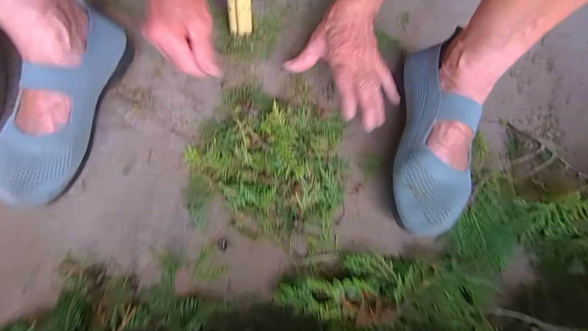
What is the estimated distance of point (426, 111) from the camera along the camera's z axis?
0.314m

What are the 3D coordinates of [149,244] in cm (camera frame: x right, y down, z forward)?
(-15.3, 8.4, 30.7)

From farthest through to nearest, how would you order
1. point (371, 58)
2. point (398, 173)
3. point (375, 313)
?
1. point (371, 58)
2. point (398, 173)
3. point (375, 313)

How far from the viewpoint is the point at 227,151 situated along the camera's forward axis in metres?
0.337

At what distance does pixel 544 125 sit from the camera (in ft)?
1.274

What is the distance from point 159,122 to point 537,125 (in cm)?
50.0

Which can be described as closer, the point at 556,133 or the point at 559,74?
the point at 556,133

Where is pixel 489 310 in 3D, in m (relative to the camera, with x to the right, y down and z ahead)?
(0.186, 0.138, 0.275)

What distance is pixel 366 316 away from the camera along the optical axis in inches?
10.58

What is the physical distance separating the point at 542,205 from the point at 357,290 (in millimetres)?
225

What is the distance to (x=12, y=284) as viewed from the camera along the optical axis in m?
0.285

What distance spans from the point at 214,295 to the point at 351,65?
0.950 ft

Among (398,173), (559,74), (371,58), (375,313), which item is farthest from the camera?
(559,74)

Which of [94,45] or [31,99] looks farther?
[94,45]

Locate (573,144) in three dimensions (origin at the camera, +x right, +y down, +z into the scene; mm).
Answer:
(375, -29, 387)

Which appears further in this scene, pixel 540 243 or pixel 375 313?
pixel 540 243

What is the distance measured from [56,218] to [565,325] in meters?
0.516

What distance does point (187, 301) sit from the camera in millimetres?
283

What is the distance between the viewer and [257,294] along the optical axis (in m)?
0.292

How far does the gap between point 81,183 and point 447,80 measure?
1.373 ft

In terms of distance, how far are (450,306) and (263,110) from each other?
0.288 meters

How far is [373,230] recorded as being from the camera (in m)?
0.324

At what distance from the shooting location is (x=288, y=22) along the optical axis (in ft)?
1.444
